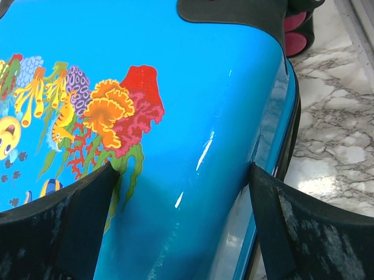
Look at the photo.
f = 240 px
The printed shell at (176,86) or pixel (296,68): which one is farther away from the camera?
pixel (296,68)
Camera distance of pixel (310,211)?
~7.7 centimetres
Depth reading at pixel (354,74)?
~29.3 centimetres
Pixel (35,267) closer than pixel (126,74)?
yes
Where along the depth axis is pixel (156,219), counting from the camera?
~12.3 centimetres
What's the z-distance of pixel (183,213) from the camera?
~11.9 centimetres
